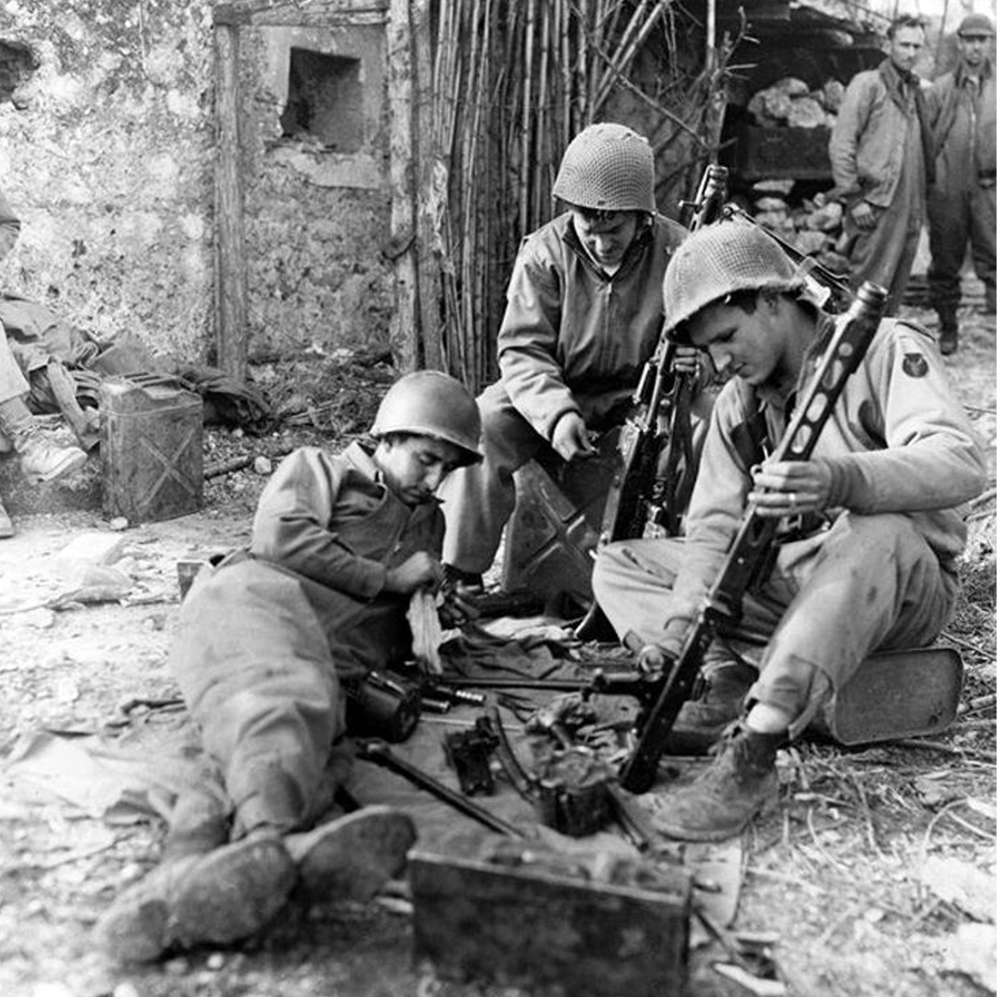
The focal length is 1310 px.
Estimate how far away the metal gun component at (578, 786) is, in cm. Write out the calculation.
Edges: (574, 748), (574, 837)
Physical size ~ 22.5 cm
Size in pixels = 837 - 748 = 89 px
Depth = focal length * physical size / size in pixels = 1310 * 22.5 / 89 = 331.2 cm
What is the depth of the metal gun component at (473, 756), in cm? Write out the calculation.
Edges: (478, 717), (477, 796)
Physical size ~ 21.5 cm
Size in pixels = sqrt((478 - 477)**2 + (796 - 717)**2) = 79 px
Depth = focal length * physical size / size in pixels = 1310 * 21.5 / 79 = 356.5 cm
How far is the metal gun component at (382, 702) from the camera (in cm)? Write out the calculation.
Edges: (346, 707), (420, 707)
Physical size ~ 21.7 cm
Size in pixels = 420 - 346 = 74 px
Depth = focal length * physical size / size in pixels = 1310 * 21.7 / 74 = 384.1 cm
